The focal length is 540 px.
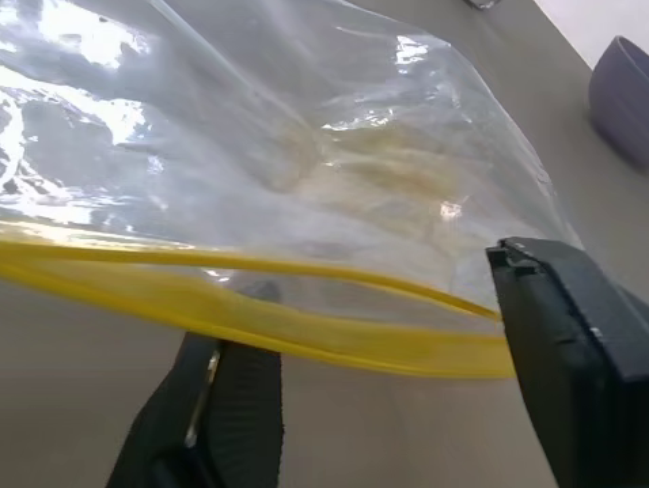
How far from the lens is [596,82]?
1.400 ft

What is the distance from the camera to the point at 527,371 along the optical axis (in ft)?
0.25

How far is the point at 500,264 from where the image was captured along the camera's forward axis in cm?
8.8

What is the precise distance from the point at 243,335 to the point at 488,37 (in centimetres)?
43.1

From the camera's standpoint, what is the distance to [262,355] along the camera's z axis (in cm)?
8.3

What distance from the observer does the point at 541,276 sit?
7.6 centimetres

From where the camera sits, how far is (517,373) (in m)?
0.08

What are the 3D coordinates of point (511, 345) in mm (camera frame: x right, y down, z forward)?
(29, 16, 83)

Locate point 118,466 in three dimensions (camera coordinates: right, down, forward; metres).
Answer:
(-0.025, 0.027, 0.066)

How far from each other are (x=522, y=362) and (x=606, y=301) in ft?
0.05

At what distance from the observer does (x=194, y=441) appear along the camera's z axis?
6.5 centimetres

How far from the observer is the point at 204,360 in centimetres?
7.3

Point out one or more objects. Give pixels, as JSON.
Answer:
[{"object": "strip", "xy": [315, 326]}]
